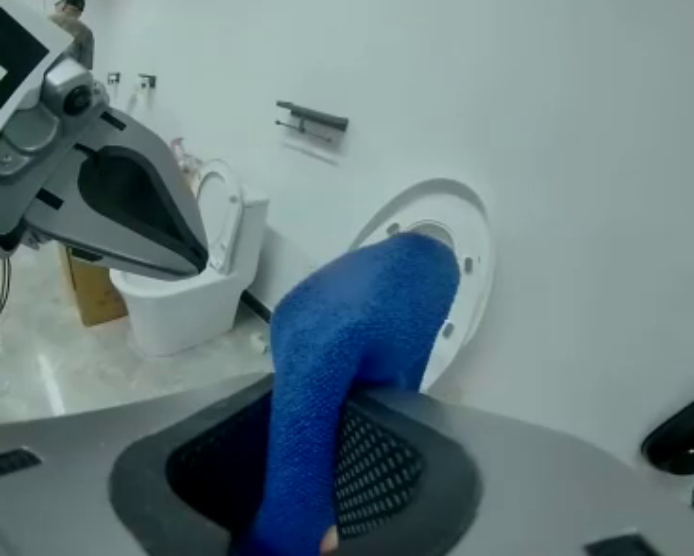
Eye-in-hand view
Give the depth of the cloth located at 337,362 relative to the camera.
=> 83 millimetres
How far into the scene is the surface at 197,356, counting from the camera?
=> 1194 millimetres
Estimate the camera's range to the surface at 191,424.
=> 66 millimetres
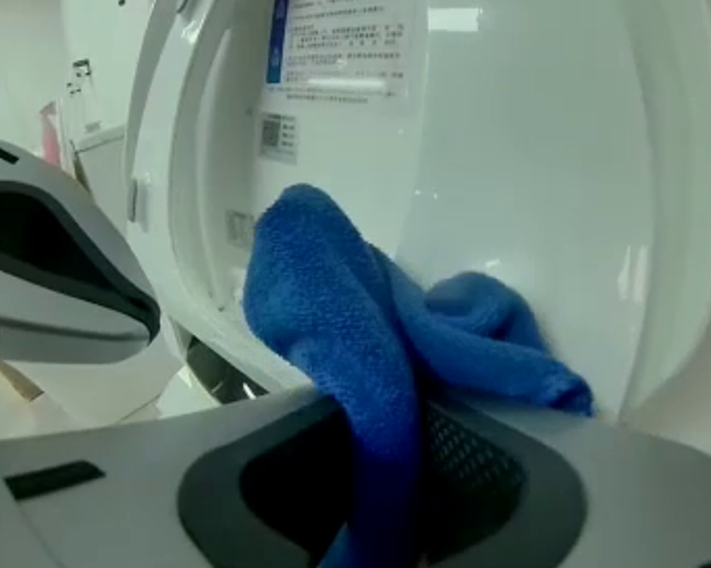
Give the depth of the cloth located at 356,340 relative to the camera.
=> 86 millimetres
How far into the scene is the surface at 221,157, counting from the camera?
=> 294 millimetres
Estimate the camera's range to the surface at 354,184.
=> 215 millimetres
